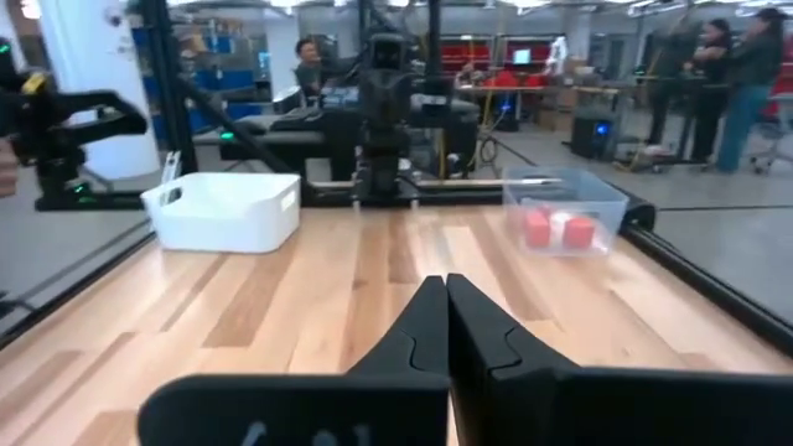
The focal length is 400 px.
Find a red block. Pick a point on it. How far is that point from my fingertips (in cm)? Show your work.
Where the fingertips would meet: at (441, 294), depth ≈ 10.9 cm
Red block: at (579, 227), depth ≈ 53.7 cm
Ahead = object depth - fingertip depth = 53.7 - 10.9 = 42.8 cm
Right of the fingertips ≈ 22.7 cm
Down from the fingertips ≈ -1.8 cm
Straight-line distance = sqrt(ahead^2 + right^2 + down^2) = sqrt(42.8^2 + 22.7^2 + (-1.8)^2) = 48.5 cm
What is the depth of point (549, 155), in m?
5.08
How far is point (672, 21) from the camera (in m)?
4.50
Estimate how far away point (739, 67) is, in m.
4.21
